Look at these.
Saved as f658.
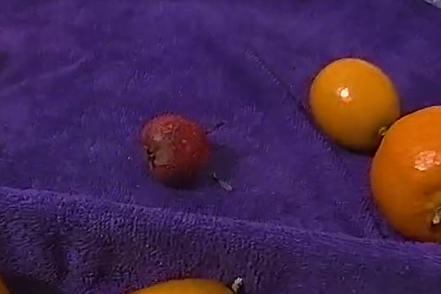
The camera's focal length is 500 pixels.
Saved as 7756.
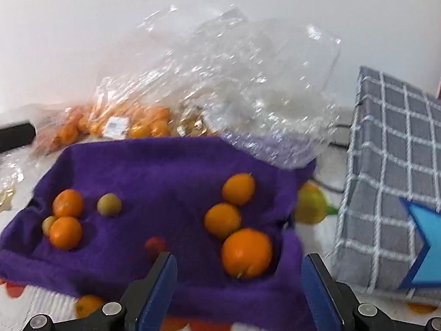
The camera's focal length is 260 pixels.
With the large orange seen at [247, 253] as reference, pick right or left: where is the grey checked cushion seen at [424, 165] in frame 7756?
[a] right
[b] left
[a]

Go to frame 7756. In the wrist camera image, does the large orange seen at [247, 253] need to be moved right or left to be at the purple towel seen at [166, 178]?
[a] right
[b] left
[b]

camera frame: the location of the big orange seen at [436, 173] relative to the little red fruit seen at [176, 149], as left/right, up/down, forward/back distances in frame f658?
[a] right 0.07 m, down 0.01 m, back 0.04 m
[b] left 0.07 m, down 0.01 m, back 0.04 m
[a]

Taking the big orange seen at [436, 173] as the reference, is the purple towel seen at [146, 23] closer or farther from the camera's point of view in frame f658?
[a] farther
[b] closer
[a]

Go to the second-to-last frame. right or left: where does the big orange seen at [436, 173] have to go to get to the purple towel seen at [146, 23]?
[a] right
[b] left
[b]

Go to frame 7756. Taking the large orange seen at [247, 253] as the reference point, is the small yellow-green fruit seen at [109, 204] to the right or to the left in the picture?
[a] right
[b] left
[b]

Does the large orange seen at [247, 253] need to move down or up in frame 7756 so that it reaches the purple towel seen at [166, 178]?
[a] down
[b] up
[b]

